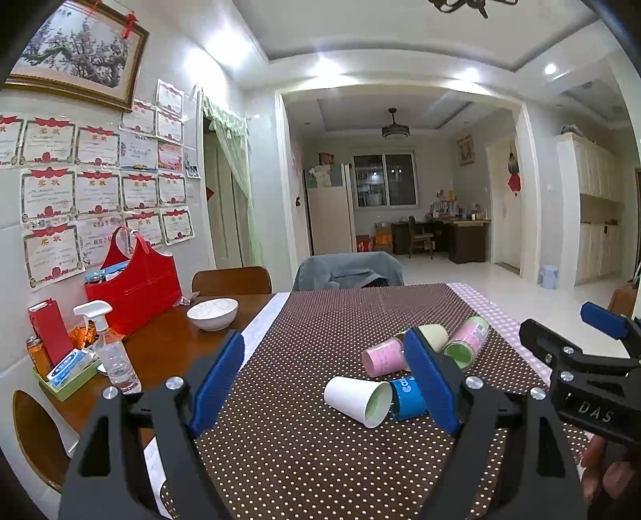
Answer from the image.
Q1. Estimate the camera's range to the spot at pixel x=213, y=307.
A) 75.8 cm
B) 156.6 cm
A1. A)

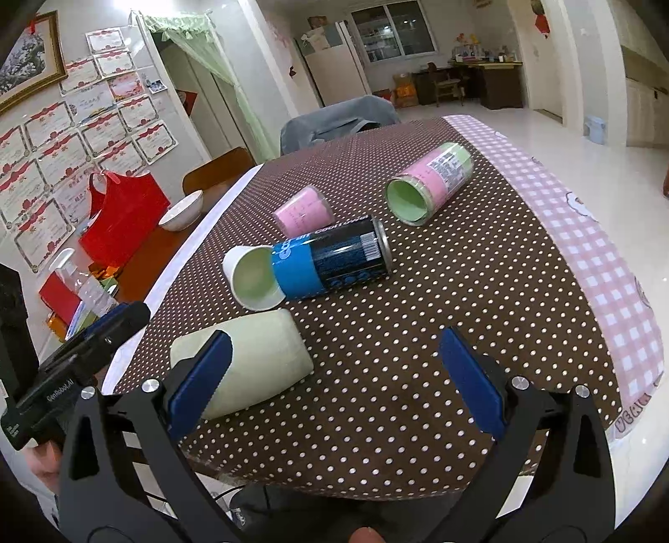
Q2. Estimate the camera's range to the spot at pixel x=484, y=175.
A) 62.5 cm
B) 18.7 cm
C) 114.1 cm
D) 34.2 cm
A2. D)

